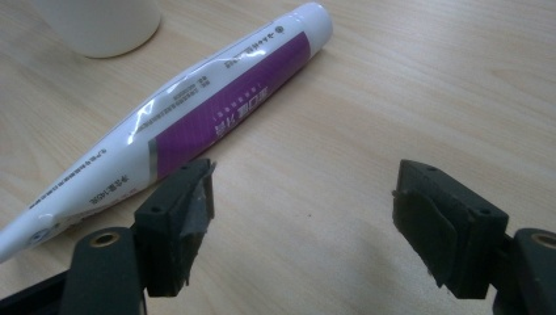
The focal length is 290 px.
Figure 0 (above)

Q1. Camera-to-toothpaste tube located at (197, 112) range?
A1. 13.6 centimetres.

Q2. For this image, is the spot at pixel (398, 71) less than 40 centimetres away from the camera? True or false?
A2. true

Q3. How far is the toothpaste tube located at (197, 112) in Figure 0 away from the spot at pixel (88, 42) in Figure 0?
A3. Roughly 11.4 centimetres.

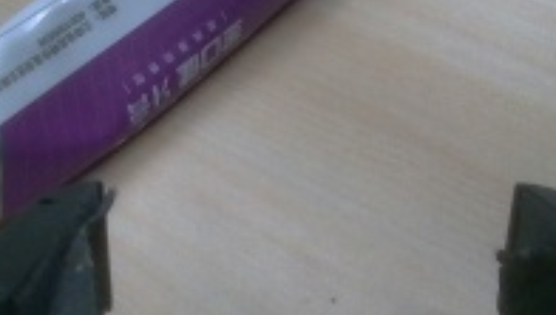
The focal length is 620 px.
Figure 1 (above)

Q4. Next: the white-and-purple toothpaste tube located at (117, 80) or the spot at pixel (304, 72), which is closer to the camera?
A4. The closer one is the white-and-purple toothpaste tube located at (117, 80).

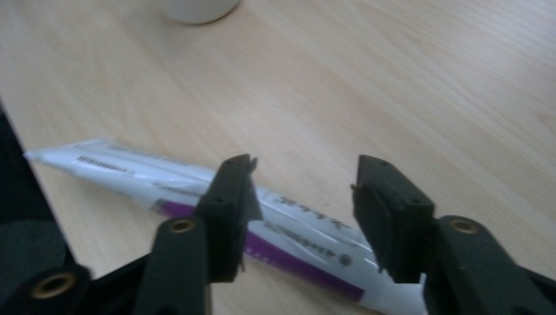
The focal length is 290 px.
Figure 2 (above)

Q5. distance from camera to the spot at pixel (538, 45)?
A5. It's 19.3 centimetres away.

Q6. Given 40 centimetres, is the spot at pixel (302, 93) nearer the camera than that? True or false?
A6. true

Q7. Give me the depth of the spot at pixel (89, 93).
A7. Looks like 20.7 centimetres.

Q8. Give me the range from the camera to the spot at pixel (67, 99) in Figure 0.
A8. That's 18.2 centimetres.

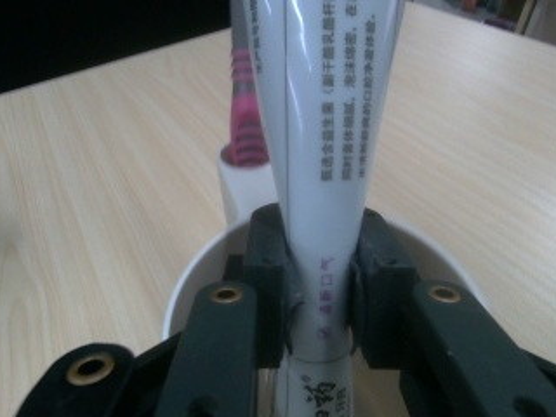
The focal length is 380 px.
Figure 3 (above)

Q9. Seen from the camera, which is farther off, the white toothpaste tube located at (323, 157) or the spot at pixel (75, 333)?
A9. The spot at pixel (75, 333), I'd say.

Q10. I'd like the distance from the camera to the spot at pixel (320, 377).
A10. Close to 8.9 centimetres.

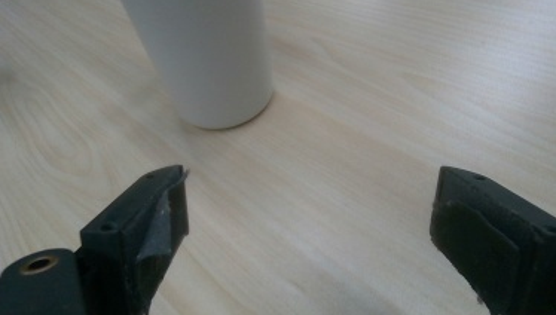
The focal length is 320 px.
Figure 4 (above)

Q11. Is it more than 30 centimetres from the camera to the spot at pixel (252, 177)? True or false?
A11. false

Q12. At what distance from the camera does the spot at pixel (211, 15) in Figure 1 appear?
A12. It's 14.7 centimetres away.

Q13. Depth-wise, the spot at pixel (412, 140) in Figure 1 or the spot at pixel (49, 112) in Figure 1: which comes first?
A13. The closer one is the spot at pixel (49, 112) in Figure 1.

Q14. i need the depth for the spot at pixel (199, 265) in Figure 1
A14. 13.5 centimetres.

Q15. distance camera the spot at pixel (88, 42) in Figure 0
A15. 18.7 centimetres from the camera.

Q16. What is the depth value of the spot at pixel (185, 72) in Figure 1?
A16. Roughly 14.8 centimetres.

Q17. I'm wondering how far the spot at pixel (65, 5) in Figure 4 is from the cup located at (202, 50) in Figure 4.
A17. Just about 32.7 centimetres.

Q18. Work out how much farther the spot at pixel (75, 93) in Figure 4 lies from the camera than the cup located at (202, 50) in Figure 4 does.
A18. It's 8.7 centimetres deeper.

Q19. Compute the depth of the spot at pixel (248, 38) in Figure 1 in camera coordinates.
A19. I'd estimate 16.9 centimetres.

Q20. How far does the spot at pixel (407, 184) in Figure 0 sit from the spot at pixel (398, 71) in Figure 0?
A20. Looks like 11.2 centimetres.

